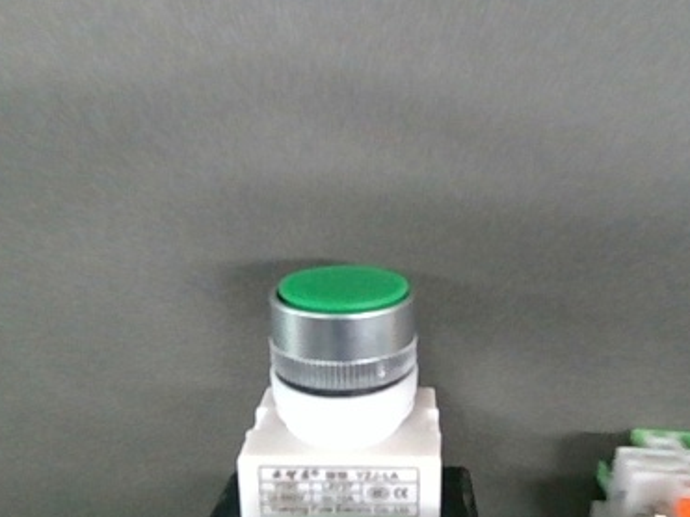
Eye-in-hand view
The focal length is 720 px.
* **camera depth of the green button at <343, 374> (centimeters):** 13.2
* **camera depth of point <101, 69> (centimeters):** 14.9
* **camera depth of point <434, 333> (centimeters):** 15.8
